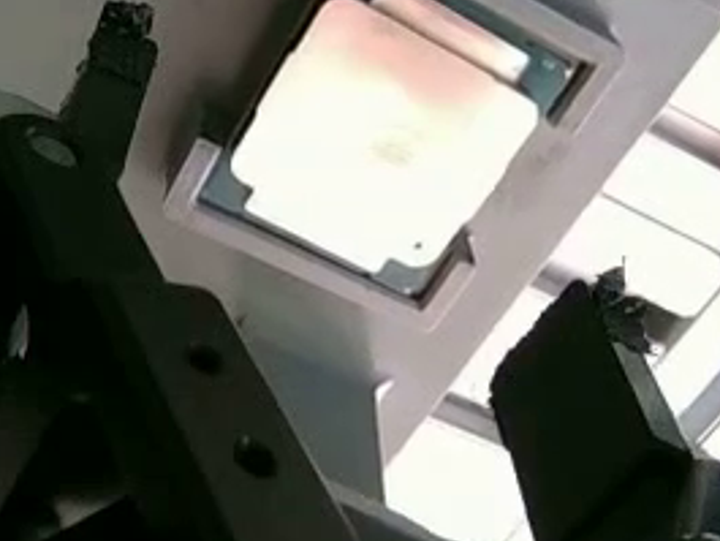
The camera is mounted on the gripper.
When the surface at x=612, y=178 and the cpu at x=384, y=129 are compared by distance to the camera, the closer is the cpu at x=384, y=129.
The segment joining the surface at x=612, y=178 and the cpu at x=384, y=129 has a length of 5.6 centimetres.
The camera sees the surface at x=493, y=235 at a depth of 21.6 centimetres.
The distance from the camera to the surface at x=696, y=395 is 25.0 centimetres.
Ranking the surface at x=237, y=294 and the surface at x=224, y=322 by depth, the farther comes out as the surface at x=237, y=294.
